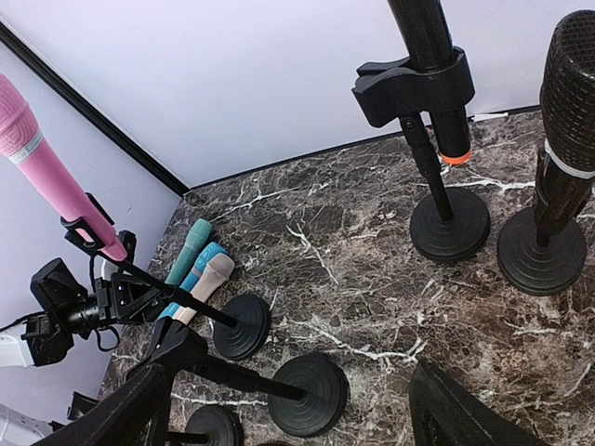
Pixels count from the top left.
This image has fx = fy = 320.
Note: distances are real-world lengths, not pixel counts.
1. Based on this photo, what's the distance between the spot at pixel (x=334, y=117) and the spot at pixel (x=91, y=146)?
65.6 centimetres.
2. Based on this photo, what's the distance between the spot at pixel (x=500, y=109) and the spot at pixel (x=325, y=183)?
34.3 centimetres.
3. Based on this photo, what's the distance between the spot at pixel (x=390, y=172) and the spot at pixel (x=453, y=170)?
10.7 centimetres.
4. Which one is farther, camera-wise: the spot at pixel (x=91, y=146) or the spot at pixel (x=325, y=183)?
The spot at pixel (x=91, y=146).
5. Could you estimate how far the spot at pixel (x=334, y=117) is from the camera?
58.0 centimetres.
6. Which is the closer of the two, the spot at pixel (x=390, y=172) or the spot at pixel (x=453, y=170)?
The spot at pixel (x=453, y=170).
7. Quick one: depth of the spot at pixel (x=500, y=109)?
43.2 centimetres.
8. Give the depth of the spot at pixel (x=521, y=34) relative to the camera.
31.6 centimetres.
